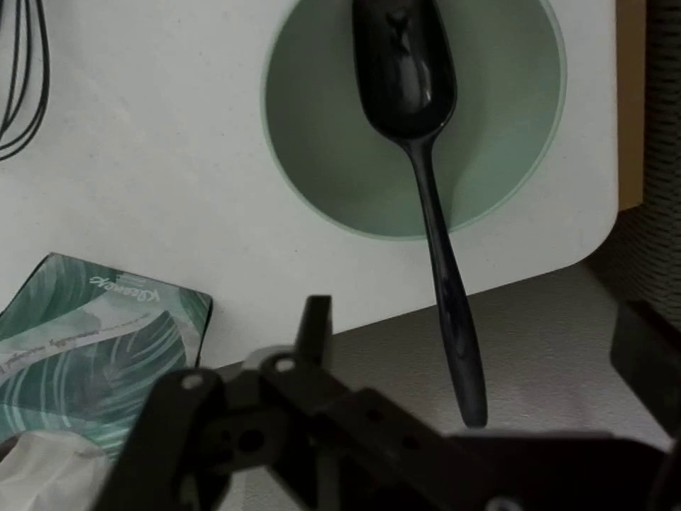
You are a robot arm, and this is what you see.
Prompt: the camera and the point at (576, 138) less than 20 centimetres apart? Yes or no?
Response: no

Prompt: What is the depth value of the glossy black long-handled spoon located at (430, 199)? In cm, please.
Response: 28.0 centimetres from the camera.

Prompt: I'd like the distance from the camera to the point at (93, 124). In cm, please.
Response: Roughly 32.5 centimetres.

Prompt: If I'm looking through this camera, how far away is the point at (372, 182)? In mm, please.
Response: Depth: 313 millimetres.

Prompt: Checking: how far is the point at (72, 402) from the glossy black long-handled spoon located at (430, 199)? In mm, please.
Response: Approximately 219 millimetres.

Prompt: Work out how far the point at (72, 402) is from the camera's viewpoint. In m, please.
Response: Somewhere near 0.287 metres.

